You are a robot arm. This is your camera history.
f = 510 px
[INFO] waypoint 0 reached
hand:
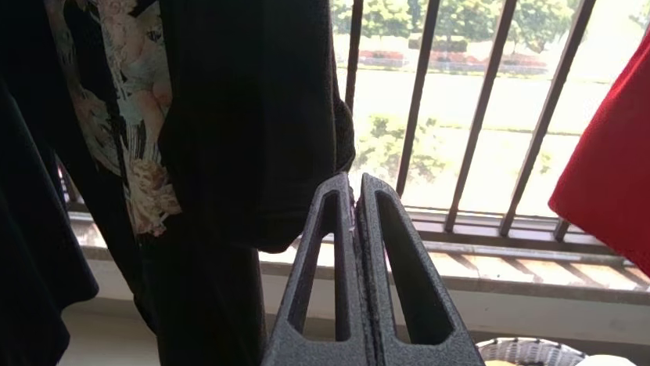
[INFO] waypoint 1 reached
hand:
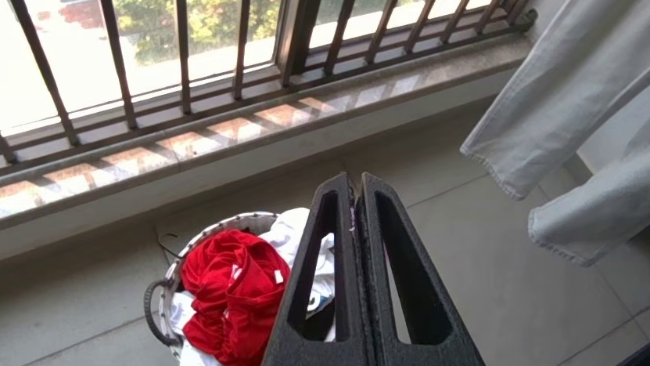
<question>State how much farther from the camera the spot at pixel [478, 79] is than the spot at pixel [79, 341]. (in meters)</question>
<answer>About 0.39 m further away.</answer>
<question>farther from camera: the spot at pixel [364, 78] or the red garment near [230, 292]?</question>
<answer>The spot at pixel [364, 78] sits farther back.</answer>
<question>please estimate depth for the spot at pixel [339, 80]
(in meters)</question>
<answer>Around 1.41 m.</answer>
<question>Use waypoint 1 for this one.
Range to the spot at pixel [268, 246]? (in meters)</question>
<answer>Depth: 1.05 m.</answer>
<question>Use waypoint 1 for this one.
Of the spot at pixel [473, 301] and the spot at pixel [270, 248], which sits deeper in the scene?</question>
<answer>The spot at pixel [473, 301].</answer>
